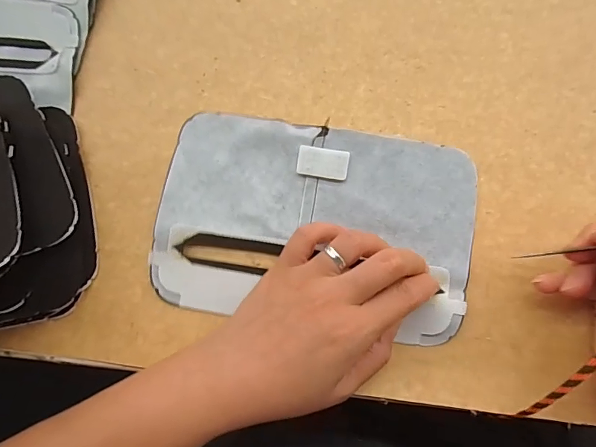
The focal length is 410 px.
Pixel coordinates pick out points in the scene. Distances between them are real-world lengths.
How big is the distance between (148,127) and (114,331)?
13.5 centimetres

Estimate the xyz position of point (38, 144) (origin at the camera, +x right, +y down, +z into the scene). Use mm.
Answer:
(-162, -49, 260)

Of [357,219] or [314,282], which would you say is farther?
[357,219]

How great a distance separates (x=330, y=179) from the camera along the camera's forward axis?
0.26 meters

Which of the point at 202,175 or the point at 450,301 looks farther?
the point at 202,175

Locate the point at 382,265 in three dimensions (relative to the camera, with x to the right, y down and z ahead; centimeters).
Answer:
(4.4, 2.2, 21.1)

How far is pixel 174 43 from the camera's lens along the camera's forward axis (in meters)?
0.29

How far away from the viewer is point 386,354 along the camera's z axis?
0.764 ft

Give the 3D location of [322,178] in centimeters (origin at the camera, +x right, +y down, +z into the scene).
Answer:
(1.6, -2.9, 26.5)

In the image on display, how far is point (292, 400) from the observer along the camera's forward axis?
210 millimetres

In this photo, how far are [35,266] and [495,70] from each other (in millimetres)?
314

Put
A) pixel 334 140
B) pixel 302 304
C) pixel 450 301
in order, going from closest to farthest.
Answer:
pixel 302 304 → pixel 450 301 → pixel 334 140

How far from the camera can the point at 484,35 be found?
0.27 meters

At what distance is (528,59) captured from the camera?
265 millimetres

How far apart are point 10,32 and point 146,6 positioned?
95 mm

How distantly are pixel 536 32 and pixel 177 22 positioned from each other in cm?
24.4

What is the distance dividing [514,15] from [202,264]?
0.867ft

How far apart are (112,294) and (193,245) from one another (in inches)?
2.41

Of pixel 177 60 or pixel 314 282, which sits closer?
pixel 314 282

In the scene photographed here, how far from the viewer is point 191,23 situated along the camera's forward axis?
28.8cm

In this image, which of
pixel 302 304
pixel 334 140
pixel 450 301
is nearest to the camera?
pixel 302 304

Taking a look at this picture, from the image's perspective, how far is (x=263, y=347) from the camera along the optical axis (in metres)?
0.21

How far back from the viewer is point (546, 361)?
240mm
